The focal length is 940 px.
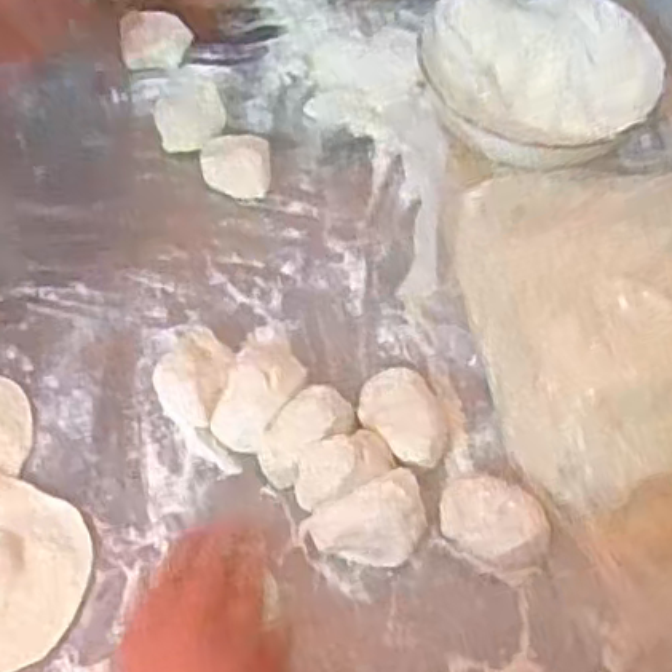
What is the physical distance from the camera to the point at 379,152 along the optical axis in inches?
27.69

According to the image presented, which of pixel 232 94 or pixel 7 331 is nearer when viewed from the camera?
pixel 7 331

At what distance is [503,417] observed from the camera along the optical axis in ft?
1.889

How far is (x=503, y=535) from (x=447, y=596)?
47 millimetres

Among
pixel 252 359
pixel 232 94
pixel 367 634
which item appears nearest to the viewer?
pixel 367 634

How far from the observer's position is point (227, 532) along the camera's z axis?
52.4cm

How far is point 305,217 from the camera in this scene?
66.8cm

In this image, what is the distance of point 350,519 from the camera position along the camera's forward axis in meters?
0.520

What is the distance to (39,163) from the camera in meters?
0.694

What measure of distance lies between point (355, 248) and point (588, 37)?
0.831ft

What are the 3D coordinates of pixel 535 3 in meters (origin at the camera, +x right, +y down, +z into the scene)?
(0.154, -0.256, 0.731)

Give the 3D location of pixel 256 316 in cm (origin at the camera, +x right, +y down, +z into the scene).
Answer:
(-5.3, -1.3, 62.6)

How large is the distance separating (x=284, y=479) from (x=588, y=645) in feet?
0.628

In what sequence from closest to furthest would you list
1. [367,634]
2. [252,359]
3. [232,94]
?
[367,634] → [252,359] → [232,94]

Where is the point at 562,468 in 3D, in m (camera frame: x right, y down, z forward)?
(0.130, 0.076, 0.538)

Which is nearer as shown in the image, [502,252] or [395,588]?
[395,588]

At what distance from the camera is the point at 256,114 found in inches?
28.59

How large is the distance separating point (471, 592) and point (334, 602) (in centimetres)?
7.8

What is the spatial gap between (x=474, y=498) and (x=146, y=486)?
19.1 cm

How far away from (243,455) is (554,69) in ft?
1.264

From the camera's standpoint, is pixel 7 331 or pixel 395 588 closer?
pixel 395 588

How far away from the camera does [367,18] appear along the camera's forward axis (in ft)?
2.556

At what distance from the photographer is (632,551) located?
1.711ft
